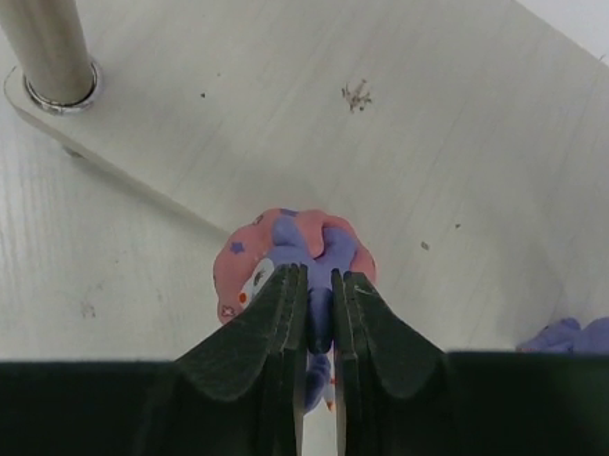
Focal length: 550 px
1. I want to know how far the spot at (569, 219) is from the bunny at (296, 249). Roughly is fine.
17 cm
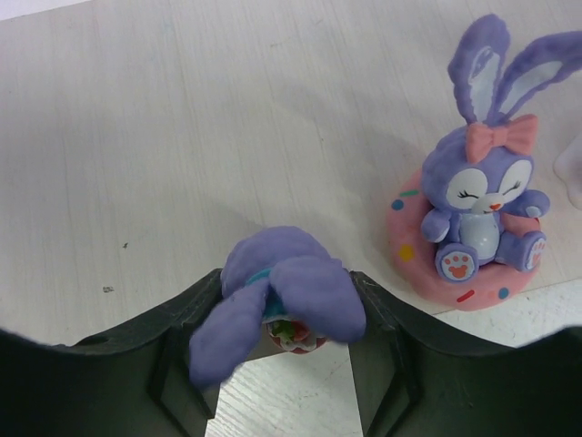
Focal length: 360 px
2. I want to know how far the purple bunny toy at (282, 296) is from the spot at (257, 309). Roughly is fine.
1 cm
